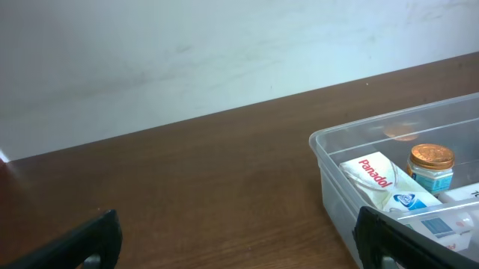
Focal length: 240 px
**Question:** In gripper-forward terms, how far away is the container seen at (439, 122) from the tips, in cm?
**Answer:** 19.9 centimetres.

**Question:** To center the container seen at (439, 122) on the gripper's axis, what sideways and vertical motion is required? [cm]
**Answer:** Right 24.2 centimetres, down 4.3 centimetres.

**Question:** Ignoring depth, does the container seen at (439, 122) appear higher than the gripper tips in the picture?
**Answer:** Yes.

